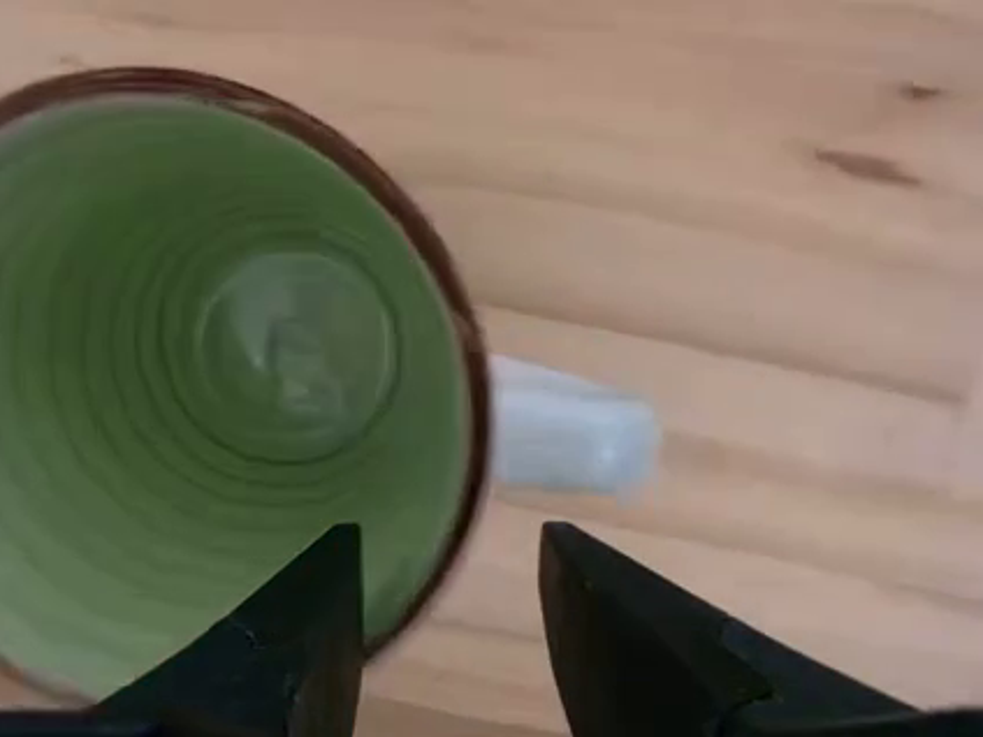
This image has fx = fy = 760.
how far till the fingertips are even with the handle
Report lengths in cm. Digits only.
10.2
Camera view: the handle left or right of the gripper?
right
